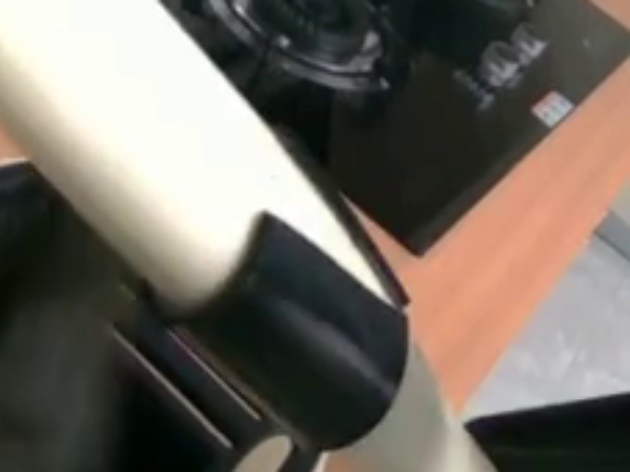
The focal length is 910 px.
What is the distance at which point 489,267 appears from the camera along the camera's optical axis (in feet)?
2.350

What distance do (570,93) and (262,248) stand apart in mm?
940

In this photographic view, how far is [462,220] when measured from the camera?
744mm

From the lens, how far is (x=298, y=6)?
811mm

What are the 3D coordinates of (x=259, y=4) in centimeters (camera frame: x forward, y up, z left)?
(79.3, 20.6, 4.9)

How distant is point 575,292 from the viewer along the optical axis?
1.970 metres

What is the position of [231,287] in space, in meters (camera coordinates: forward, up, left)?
(0.095, -0.005, 0.009)

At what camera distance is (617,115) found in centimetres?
99.7

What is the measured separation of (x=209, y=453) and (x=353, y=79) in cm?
56.9

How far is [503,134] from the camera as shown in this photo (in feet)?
2.818

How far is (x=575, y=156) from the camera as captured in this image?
0.889 m

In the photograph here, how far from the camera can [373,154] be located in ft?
2.503

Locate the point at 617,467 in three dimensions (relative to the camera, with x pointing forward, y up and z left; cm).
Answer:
(15.9, -4.1, -5.4)

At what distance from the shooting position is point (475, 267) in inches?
27.96
